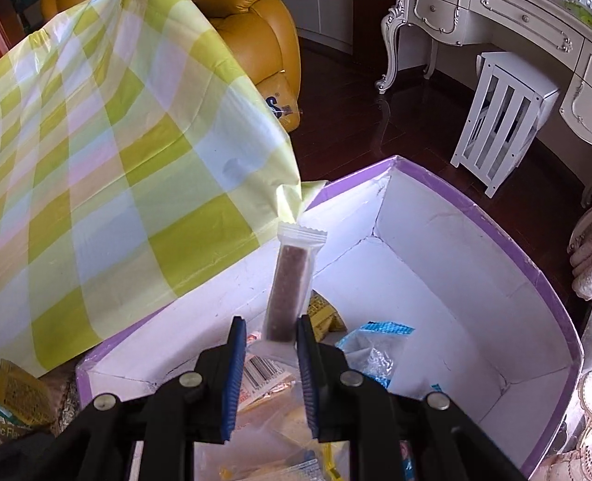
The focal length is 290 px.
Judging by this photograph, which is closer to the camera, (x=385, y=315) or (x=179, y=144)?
(x=179, y=144)

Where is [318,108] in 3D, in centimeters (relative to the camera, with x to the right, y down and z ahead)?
(11.3, -62.5, 125.1)

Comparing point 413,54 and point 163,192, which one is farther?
point 413,54

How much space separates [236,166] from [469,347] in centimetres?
27.5

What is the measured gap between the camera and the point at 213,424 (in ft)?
0.198

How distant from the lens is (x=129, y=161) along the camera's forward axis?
0.199 m

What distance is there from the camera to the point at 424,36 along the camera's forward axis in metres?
1.167

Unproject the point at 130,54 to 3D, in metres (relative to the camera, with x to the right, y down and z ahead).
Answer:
(-0.174, -0.207, 0.225)

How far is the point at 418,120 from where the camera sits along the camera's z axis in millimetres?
1197

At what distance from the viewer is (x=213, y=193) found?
174mm

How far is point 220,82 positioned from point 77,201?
5.86 inches

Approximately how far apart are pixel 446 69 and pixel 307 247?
1761 mm

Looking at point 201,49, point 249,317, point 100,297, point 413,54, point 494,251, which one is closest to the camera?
point 100,297

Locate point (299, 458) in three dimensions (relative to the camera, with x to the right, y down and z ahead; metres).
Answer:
(0.006, 0.174, 0.181)

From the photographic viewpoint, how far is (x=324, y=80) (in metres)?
1.412

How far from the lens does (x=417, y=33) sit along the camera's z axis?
44.43 inches

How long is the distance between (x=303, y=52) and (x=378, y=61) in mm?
634

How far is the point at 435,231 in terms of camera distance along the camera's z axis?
238 mm

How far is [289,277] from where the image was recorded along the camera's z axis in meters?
0.134

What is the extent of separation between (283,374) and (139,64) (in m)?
0.319

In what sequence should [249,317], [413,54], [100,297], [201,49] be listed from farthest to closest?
[413,54]
[249,317]
[201,49]
[100,297]

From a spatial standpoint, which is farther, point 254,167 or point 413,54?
point 413,54

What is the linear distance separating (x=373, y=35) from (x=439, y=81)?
0.492 meters
